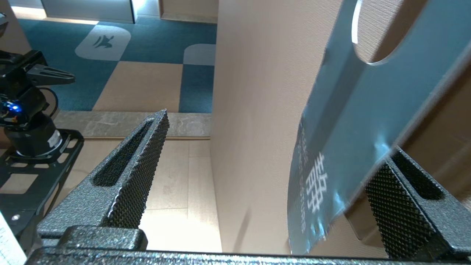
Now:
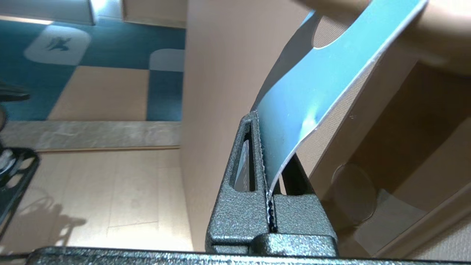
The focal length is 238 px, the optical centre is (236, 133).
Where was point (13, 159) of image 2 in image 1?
[62, 139]
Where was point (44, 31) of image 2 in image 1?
[92, 30]
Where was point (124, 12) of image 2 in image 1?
[161, 10]
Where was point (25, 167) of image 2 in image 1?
[71, 146]
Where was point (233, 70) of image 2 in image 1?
[258, 52]
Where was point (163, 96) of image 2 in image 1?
[196, 89]
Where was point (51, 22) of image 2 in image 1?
[98, 22]
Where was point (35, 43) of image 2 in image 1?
[84, 41]
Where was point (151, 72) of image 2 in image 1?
[184, 66]
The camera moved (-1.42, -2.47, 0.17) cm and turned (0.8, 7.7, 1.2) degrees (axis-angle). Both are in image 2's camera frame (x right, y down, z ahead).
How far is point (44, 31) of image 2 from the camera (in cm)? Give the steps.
In image 1: (92, 30)
Lens distortion: small
Corrected for the turn = (92, 30) rotated by (-0.8, -7.7, -1.2) degrees = (43, 28)
Shift in y = 28 - 31 = -3 px, too small to triangulate
Depth by eye ≈ 209.2 cm
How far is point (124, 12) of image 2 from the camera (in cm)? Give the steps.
In image 1: (161, 10)
Lens distortion: small
Corrected for the turn = (161, 10) rotated by (-0.8, -7.7, -1.2) degrees = (122, 10)
Shift in x = 122 - 124 = -2 px, too small to triangulate
Depth by eye ≈ 259.0 cm
